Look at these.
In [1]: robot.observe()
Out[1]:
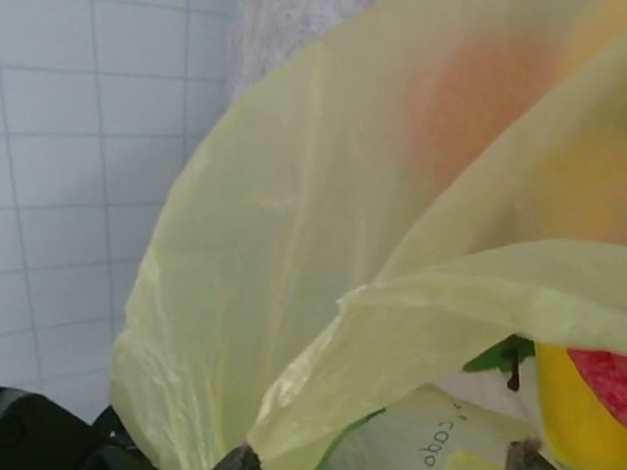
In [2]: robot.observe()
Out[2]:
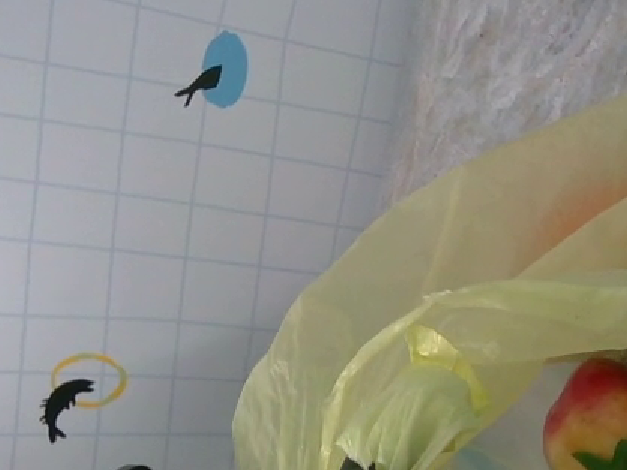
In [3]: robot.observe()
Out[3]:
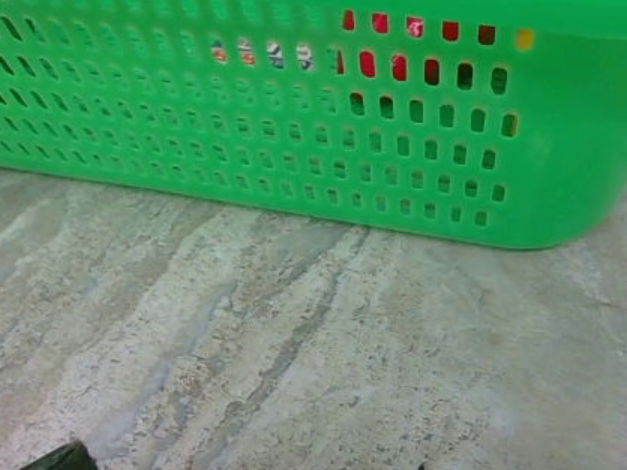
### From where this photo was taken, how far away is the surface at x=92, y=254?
195mm

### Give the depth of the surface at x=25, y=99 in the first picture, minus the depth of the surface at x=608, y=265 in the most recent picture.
440mm

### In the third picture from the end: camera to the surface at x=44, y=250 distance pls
663mm

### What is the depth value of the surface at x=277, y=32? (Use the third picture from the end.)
505mm

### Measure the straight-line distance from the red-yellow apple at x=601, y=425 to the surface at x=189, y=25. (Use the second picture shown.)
599mm

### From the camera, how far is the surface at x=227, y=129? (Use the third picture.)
165mm

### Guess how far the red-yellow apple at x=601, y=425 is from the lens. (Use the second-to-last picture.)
234mm

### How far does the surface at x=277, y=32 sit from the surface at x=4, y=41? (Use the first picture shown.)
273mm

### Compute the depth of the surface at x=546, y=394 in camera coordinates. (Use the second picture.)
311mm

